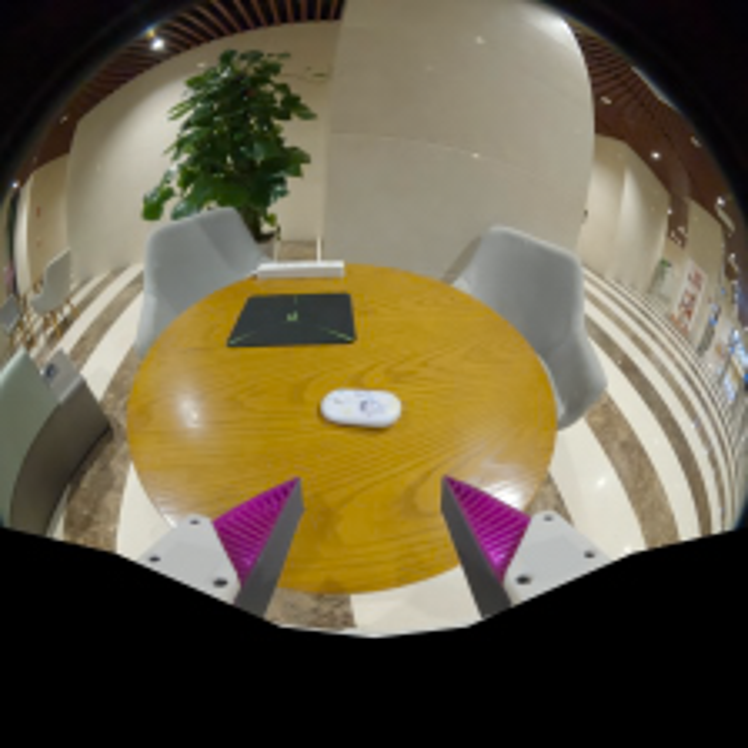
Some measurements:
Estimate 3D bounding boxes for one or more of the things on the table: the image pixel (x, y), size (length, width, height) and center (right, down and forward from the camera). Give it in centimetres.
1. white oval device: [345, 405], [10.4, 5.1, 2.5], [-1.8, 4.9, 39.9] cm

